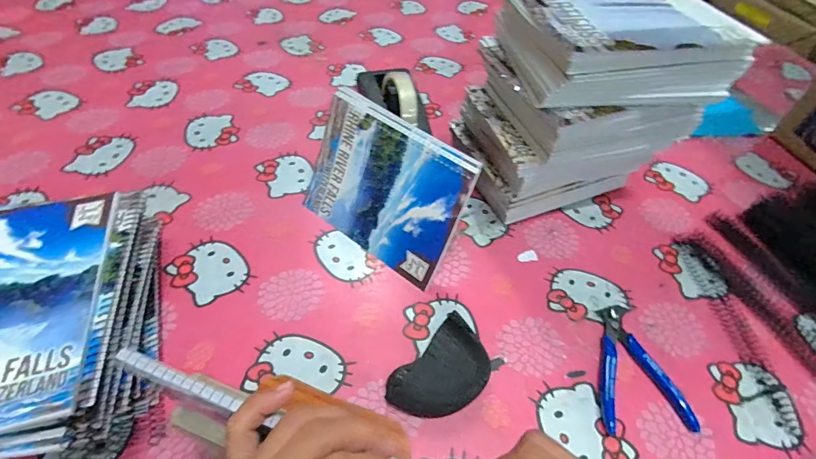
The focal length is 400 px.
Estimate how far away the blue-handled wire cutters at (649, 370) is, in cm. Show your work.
Edge pixels: (613, 307), (613, 436)
Physical size ≈ 12.8 cm
Size in pixels = 436 - 307 = 129 px
Depth = focal length × physical size / size in pixels = 400 × 12.8 / 129 = 39.7 cm
